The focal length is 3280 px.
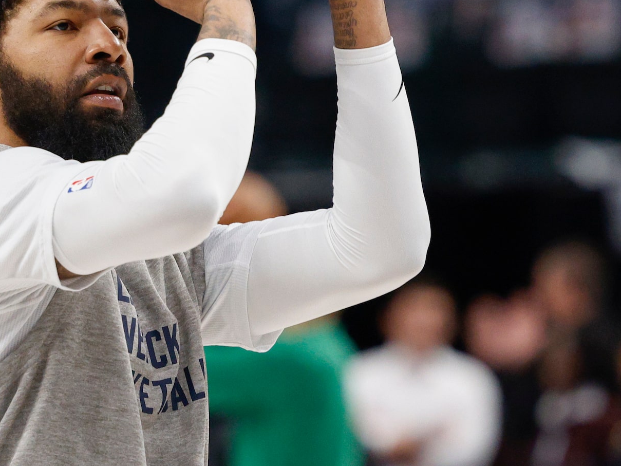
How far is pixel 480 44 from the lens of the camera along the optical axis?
18205 millimetres

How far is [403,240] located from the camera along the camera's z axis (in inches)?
187

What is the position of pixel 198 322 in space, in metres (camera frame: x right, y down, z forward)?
(-0.16, 0.13, 4.68)

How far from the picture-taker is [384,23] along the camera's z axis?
4965mm

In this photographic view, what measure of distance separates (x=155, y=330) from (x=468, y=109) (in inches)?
519

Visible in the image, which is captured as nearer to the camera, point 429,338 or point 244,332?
point 244,332

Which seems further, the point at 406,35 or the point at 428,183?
the point at 406,35

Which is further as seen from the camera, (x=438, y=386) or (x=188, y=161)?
(x=438, y=386)

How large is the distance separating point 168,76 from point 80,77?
1342 cm

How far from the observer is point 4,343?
4233 mm

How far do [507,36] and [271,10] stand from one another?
4.94 ft

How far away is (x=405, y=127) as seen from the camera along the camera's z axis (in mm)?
4799

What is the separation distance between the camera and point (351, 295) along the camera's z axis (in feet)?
16.1

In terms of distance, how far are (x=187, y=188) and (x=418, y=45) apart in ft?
53.0

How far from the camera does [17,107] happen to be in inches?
184

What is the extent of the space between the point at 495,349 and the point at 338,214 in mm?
10606

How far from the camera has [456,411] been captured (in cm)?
1402

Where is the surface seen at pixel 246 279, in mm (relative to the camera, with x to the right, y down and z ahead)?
(-96, 70, 4938)

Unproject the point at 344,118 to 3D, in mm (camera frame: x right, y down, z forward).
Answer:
(50, -168, 4820)

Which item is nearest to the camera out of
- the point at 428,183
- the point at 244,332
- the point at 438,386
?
the point at 244,332

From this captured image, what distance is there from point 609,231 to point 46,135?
11714 mm

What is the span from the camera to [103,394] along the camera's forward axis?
4238 mm

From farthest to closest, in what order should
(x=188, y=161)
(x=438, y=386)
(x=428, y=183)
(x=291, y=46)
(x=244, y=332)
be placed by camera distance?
(x=291, y=46) > (x=428, y=183) > (x=438, y=386) > (x=244, y=332) > (x=188, y=161)
